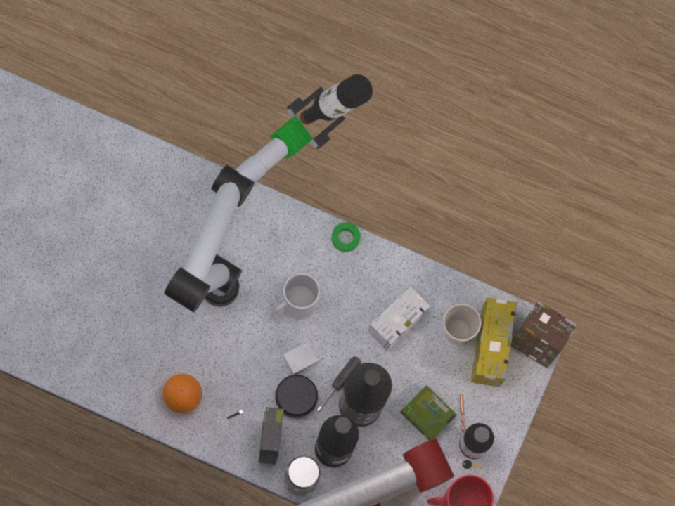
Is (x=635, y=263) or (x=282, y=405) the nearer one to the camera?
(x=282, y=405)

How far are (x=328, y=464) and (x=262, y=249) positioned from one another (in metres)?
0.466

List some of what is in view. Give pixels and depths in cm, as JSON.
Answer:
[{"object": "box", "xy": [271, 435], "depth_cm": 416.9}, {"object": "bottle", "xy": [336, 440], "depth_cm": 412.3}]

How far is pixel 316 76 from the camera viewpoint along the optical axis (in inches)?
207.63

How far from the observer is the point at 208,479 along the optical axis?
197.92 inches

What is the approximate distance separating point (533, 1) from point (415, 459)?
1942mm

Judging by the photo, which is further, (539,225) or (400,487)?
(539,225)

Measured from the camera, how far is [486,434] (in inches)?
166.95

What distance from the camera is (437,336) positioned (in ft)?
14.484

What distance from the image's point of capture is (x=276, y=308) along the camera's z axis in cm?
431.7

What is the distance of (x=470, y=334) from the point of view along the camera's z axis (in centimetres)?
439.0

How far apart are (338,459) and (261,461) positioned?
0.171 meters

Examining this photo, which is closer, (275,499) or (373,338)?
(373,338)

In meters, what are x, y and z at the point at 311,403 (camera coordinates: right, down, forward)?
(-0.051, 0.301, 4.331)

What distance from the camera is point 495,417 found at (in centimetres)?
438.3

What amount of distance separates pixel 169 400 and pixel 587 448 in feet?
4.062

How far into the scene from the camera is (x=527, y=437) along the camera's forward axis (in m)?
5.096

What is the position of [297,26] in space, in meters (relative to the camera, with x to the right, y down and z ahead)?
(-0.097, -0.554, 5.302)
